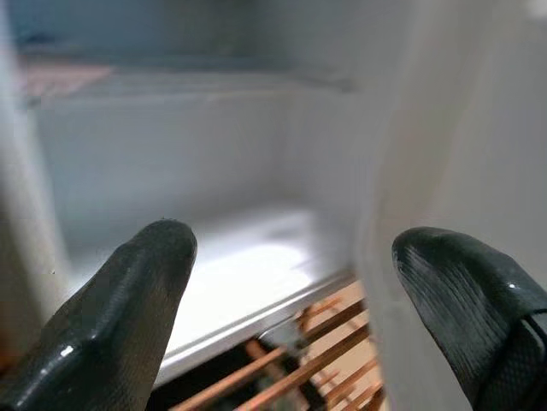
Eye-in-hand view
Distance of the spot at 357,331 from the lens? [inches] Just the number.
14.9
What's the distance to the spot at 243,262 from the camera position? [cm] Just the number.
39.6
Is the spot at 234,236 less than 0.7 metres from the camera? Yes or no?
yes
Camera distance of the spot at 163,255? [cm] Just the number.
7.8
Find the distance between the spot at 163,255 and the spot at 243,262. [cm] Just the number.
32.3
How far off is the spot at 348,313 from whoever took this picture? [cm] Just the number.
39.9
